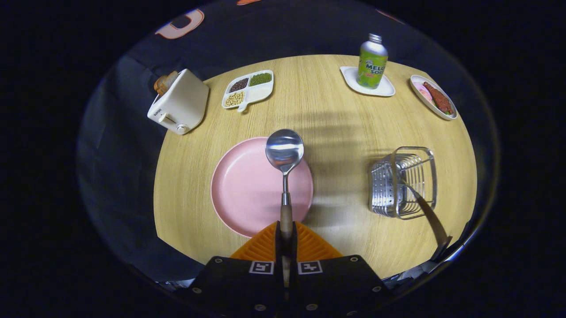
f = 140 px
Measured from the camera, is the spot at (209, 184) farther than the spoon @ (285, 170)? (yes/no)
=> Yes
What's the z-distance of the round wooden table @ (336, 119) from the camera?
=> Depth: 275 mm.
From the small tray @ (387, 88), how far is the round wooden table @ (336, 119)?
=> The distance is about 202 mm.
